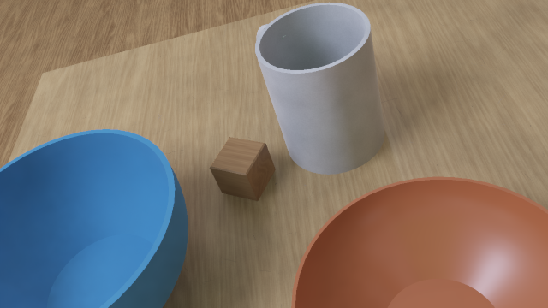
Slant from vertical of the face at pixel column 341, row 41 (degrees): 0 deg
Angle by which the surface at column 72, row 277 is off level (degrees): 0 deg
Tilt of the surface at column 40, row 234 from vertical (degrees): 36 deg
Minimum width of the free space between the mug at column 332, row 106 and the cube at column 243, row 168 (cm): 1.5 cm
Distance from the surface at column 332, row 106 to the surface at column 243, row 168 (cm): 7.6 cm
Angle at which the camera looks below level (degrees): 45 deg
